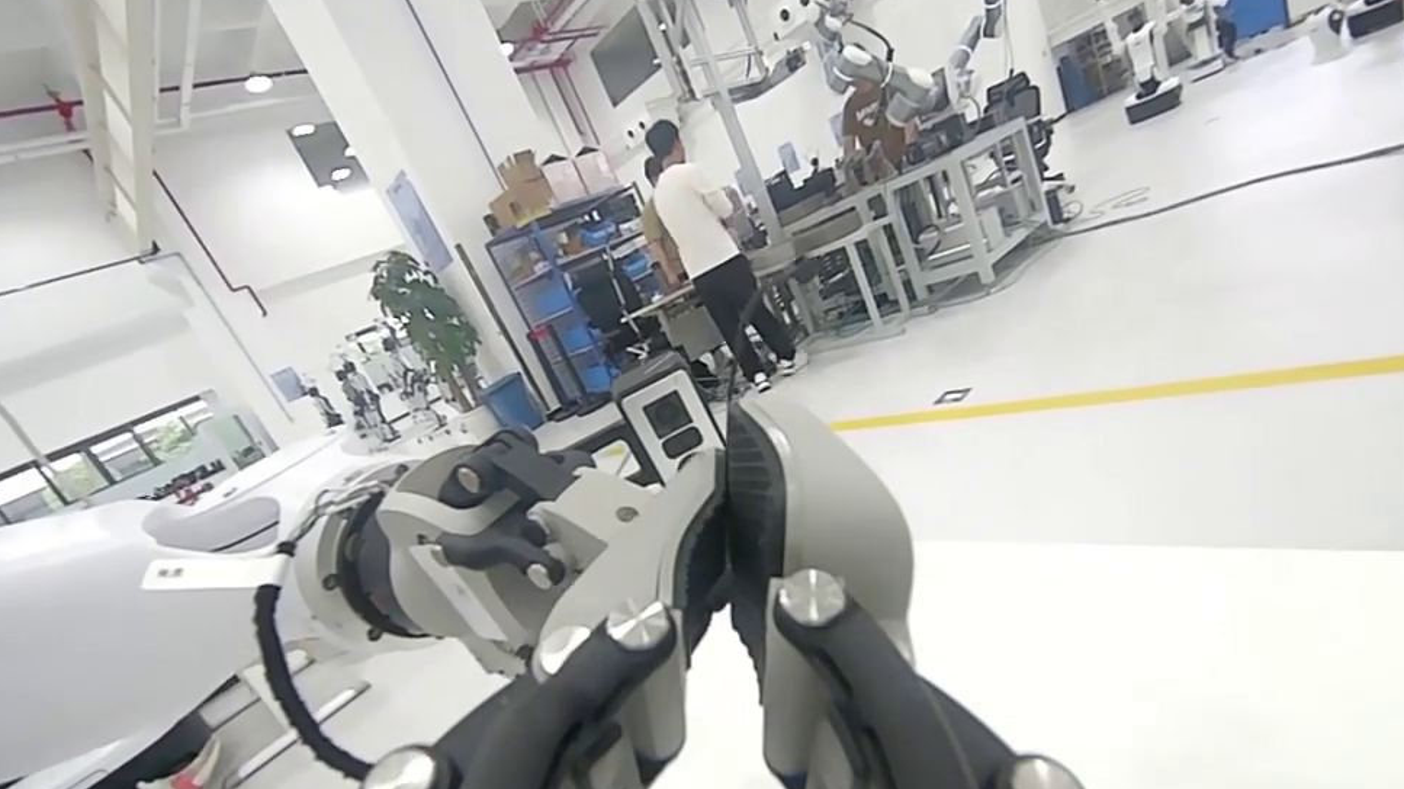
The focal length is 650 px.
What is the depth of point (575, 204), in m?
4.924
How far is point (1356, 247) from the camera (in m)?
2.242
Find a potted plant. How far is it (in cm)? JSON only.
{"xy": [407, 292], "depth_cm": 522.8}
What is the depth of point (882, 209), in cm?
390.8
